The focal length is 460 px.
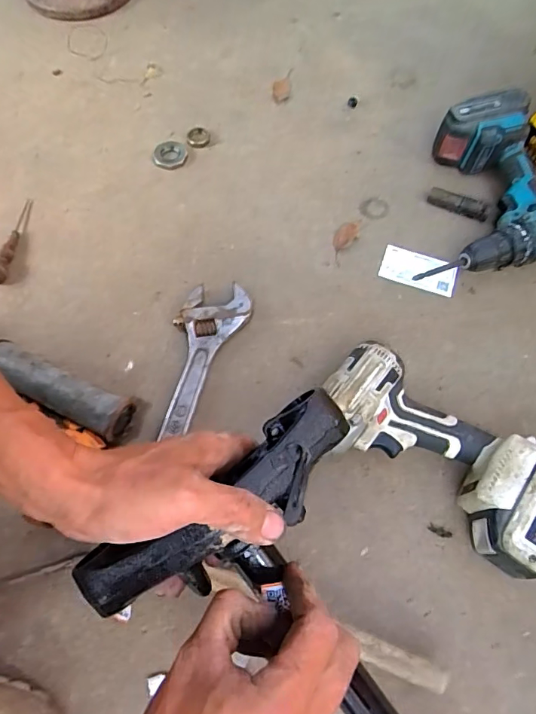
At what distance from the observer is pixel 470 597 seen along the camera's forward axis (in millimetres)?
422

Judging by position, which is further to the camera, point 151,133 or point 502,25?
point 502,25

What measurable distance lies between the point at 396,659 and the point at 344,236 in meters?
0.450

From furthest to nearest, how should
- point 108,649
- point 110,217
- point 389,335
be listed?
point 110,217 → point 389,335 → point 108,649

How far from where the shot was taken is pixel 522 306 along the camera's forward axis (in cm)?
55.2

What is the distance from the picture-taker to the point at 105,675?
0.397 metres

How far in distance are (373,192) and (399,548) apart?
43.8 centimetres

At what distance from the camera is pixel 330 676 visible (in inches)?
9.37

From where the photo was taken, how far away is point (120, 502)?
24.6 centimetres

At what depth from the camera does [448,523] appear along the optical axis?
0.449m

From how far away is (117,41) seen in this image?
30.24 inches

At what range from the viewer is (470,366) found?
51.6 cm

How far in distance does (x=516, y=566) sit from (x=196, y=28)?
892mm

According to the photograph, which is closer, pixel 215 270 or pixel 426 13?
pixel 215 270

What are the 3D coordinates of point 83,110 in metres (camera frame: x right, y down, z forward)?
(-0.279, -0.374, 0.704)

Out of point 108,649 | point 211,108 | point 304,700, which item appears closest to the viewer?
point 304,700

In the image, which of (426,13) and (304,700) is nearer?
(304,700)

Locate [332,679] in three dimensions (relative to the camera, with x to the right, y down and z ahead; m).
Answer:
(0.033, 0.166, 0.237)

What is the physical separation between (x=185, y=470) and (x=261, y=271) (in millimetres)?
353

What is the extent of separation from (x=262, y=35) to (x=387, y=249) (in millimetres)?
460

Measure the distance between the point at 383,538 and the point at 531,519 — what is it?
0.427 ft

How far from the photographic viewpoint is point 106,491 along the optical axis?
0.250 m

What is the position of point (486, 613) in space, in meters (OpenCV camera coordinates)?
(0.198, 0.232, 0.417)
